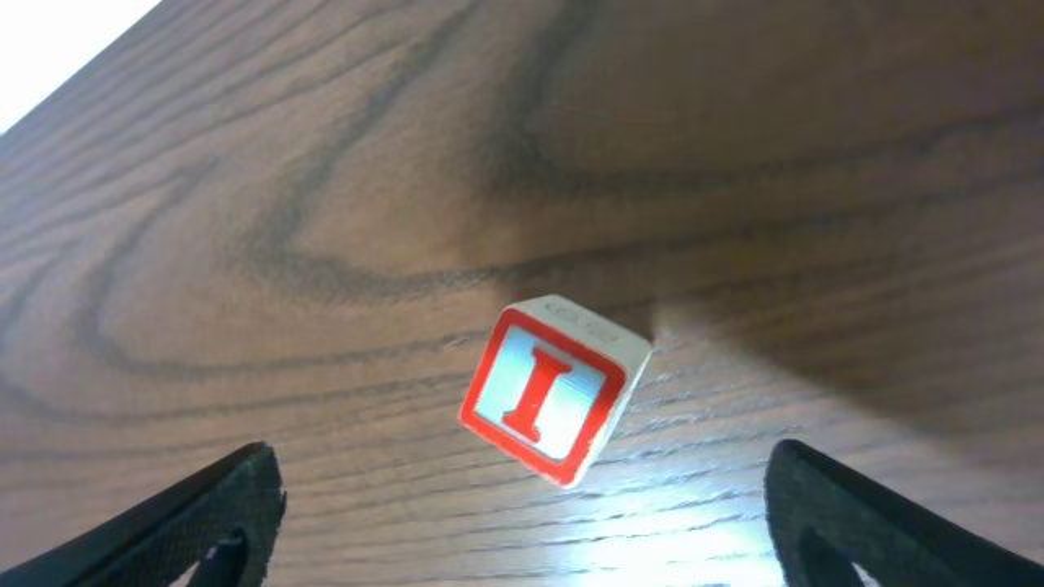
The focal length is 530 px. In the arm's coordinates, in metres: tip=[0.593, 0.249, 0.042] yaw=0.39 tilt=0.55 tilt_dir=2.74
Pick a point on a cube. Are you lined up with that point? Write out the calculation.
Cube: at (563, 361)
Where the gripper would land: (547, 456)
Gap right in the image ~ 0.003 m
Gap up in the image ~ 0.020 m
Image right, in the arm's axes = (cos(yaw), sin(yaw)) = (cos(0.39), sin(0.39)) = (0.925, 0.380)
Image up, in the arm's axes = (-sin(yaw), cos(yaw)) = (-0.380, 0.925)
Move = gap right * image right + gap up * image up = 0.003 * (0.925, 0.380) + 0.020 * (-0.380, 0.925) = (-0.005, 0.020) m
Goal = tip + move = (0.593, 0.249) + (-0.005, 0.020) = (0.588, 0.269) m
Distance to move = sqrt((-0.005)**2 + 0.020**2) = 0.021 m
Lined up (within 0.02 m)? 0.021 >= 0.02, so no
